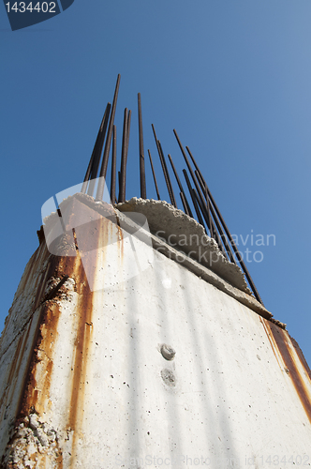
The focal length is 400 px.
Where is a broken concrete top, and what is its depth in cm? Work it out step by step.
Location: (185, 237)
Opposite edges: (133, 198), (250, 292)
Size in pixels = sqrt((250 - 133)**2 + (292 - 198)**2) = 150 px
Real size ~ 60.7 cm
Distance from the camera = focal length * real size / size in pixels = 400 * 60.7 / 150 = 161.9 cm
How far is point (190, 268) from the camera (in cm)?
156.1
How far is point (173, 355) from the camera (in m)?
1.200
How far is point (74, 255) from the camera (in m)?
1.184
